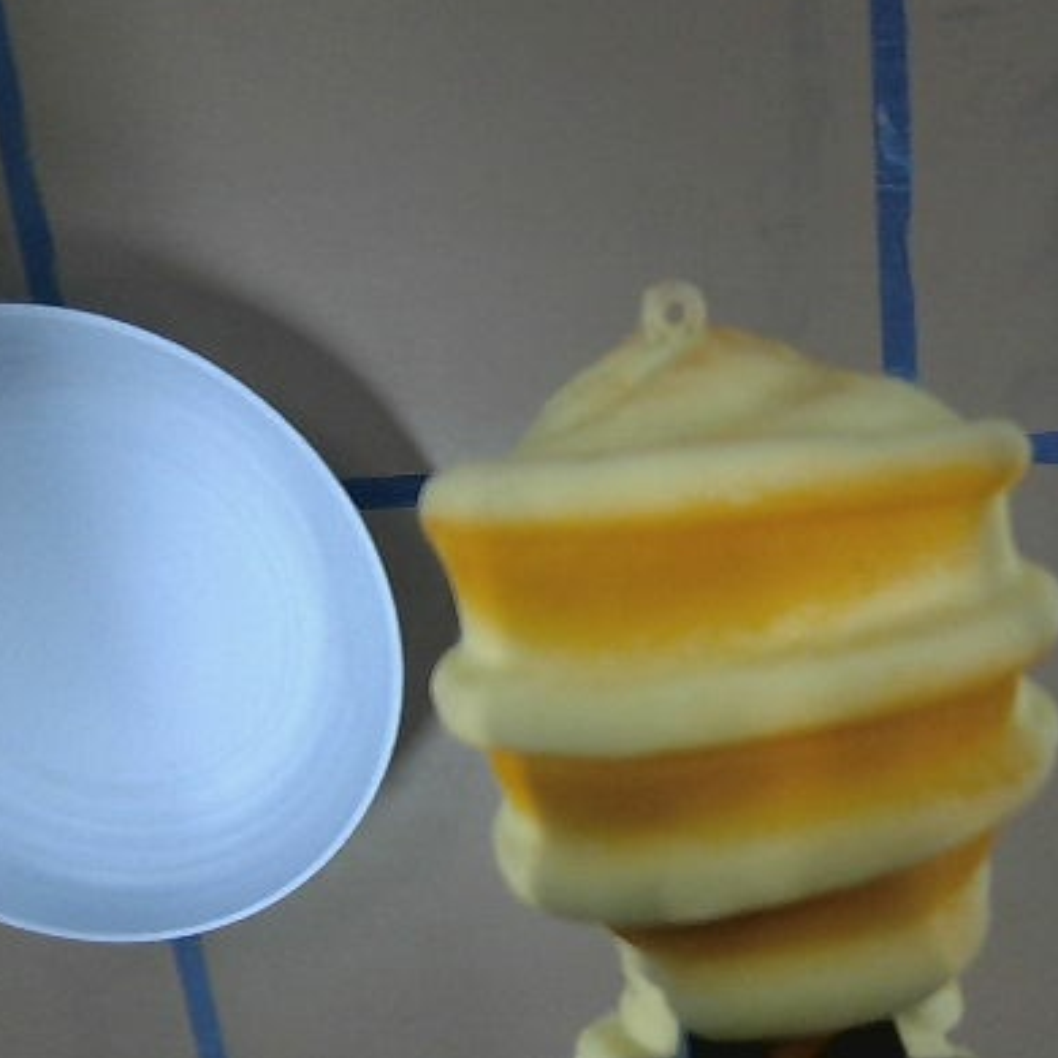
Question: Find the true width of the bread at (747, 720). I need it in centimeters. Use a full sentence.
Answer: A grasp on the bread at (747, 720) requires a jaw opening of about 5.5 cm.

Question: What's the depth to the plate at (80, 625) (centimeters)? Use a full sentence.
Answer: Looking through the camera, the plate at (80, 625) is about 39.3 cm away.

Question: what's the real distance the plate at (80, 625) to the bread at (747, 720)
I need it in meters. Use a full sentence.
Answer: The real-world distance between the plate at (80, 625) and the bread at (747, 720) is approximately 0.352 m.

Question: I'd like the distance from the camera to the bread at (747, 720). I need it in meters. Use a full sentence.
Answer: The depth of the bread at (747, 720) is 0.099 m.

